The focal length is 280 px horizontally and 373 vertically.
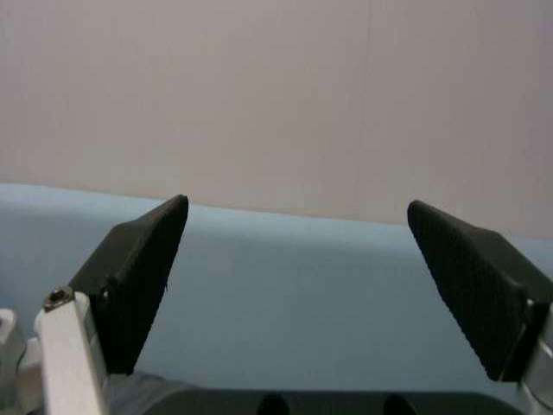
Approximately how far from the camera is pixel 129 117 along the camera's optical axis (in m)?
0.80

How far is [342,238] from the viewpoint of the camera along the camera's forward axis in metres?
0.68

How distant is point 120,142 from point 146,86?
152 mm

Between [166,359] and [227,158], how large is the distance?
1.568ft

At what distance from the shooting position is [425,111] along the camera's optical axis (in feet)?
2.26

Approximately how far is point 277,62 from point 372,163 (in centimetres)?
31.3

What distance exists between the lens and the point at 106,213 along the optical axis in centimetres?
77.5

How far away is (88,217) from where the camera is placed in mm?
786

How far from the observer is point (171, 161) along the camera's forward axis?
0.81m

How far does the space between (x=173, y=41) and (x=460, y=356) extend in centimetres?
93.3

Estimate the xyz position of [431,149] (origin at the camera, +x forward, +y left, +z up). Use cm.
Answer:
(70.2, -39.7, 11.4)

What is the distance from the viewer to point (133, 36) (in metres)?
0.75

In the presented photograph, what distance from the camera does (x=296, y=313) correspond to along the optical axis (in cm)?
72.3

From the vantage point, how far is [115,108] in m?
0.80

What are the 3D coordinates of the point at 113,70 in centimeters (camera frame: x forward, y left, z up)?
(77.6, 44.8, 29.1)

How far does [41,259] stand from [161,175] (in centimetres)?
42.7

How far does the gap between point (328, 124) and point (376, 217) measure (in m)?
0.23

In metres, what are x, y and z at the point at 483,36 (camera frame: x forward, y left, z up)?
(0.646, -0.487, 0.301)
